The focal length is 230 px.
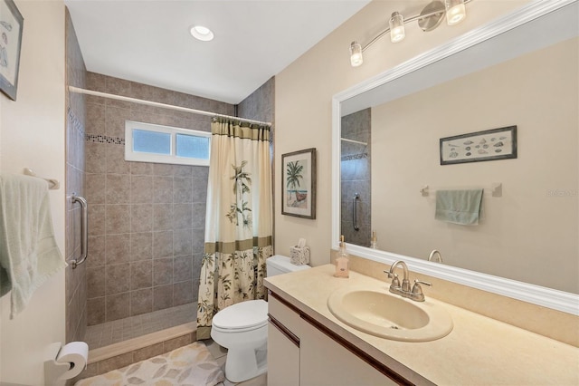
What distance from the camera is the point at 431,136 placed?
3.91ft

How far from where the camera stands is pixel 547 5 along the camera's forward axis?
0.83 meters

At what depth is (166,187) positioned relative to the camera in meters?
2.66

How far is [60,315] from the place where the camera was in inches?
53.6

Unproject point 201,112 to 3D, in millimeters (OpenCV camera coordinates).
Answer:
(-788, -715, 2094)

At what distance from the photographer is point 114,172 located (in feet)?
7.86

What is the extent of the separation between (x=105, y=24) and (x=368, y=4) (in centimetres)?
180

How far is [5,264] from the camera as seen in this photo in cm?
59

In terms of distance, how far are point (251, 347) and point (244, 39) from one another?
227cm

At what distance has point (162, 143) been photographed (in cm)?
268

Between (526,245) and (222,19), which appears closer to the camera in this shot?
(526,245)

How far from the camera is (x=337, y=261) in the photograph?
1.42 m

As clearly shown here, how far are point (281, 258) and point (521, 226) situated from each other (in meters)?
1.57

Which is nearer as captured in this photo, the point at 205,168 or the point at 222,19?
the point at 222,19

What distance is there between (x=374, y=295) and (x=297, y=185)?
108 cm

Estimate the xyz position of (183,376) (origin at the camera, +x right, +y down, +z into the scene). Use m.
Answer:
(-0.79, 1.36, 1.74)

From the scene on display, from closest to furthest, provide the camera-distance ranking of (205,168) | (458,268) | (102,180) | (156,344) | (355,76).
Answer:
(458,268) < (355,76) < (156,344) < (102,180) < (205,168)

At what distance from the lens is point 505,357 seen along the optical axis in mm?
720

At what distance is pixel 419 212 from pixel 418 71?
74 cm

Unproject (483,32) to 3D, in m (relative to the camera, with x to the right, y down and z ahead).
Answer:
(0.81, -0.67, 0.98)

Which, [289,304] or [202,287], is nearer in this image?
[289,304]

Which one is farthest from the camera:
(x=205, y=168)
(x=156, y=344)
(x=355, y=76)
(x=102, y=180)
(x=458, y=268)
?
(x=205, y=168)

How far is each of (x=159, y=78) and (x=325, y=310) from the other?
2.64m
